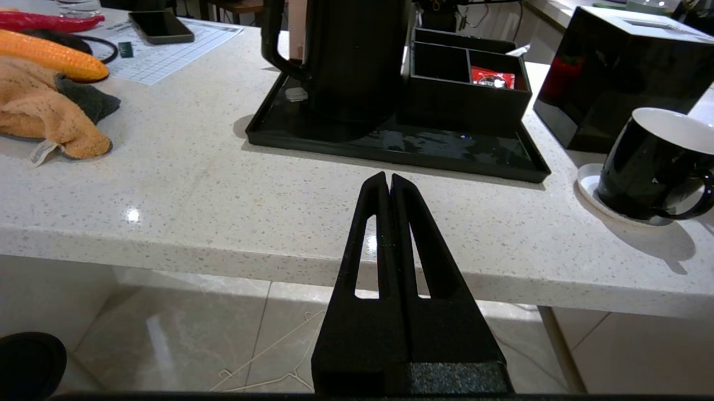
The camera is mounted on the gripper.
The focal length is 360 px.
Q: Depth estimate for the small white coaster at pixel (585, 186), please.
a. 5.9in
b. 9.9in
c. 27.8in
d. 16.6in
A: d. 16.6in
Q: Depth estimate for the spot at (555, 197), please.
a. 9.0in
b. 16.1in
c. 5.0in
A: b. 16.1in
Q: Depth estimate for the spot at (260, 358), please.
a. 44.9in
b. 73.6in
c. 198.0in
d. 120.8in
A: a. 44.9in
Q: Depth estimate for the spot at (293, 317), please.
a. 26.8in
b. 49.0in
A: b. 49.0in
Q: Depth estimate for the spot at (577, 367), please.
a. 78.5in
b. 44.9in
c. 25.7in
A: b. 44.9in
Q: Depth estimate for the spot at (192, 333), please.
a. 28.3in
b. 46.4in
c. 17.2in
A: b. 46.4in
